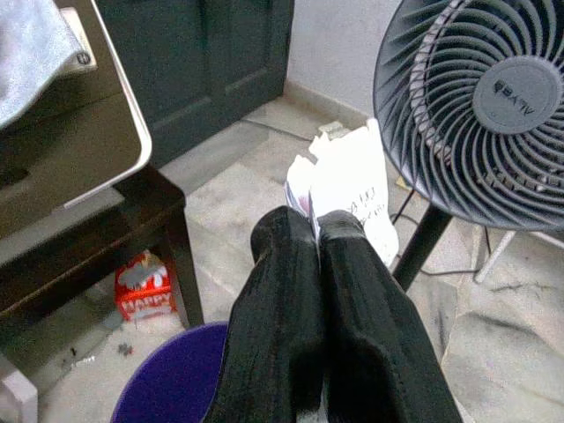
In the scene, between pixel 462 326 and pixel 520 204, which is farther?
pixel 462 326

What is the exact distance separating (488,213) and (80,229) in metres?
0.479

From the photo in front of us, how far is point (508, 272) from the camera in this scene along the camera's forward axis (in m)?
0.991

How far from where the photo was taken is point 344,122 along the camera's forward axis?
4.595 ft

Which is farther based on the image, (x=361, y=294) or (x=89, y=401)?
(x=89, y=401)

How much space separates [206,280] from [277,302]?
88.3 centimetres

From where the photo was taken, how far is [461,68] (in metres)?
0.311

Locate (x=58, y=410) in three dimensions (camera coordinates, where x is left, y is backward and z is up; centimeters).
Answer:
(44.0, -72.0, -39.6)

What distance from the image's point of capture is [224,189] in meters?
1.121

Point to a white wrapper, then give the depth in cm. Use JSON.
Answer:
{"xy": [348, 187], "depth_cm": 10.6}

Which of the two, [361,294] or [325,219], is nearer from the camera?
[361,294]

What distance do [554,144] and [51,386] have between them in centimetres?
92.3

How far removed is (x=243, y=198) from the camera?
3.607 feet

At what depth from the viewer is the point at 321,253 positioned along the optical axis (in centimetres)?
7.9

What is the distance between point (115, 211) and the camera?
49.8cm

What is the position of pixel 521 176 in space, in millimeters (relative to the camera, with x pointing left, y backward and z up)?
(-214, -316, 31)

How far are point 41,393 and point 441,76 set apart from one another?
89.3 centimetres

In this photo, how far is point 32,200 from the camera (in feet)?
1.113
